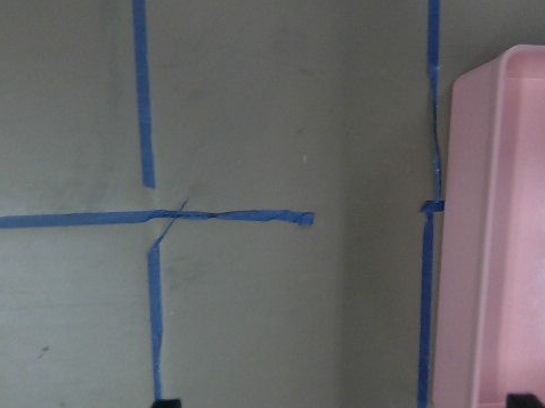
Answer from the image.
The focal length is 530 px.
How far off is the spot at (118, 277) from whoever took this picture, in centimetres? The spot at (118, 277) has a depth from the camera of 45.2 centimetres.
Find the distance between the spot at (270, 340) and the camera. I need it in centimetres. The spot at (270, 340) is at a depth of 46.8 centimetres.
Please report the distance between the lens and the spot at (92, 35). I need it in centimetres. The distance from the camera to the spot at (92, 35) is 42.5 centimetres.
The spot at (309, 356) — depth, in centimetres? The estimated depth of the spot at (309, 356) from the camera is 47.2 centimetres.
Estimate depth: the spot at (227, 377). I need it in centimetres. The spot at (227, 377) is at a depth of 47.0 centimetres.
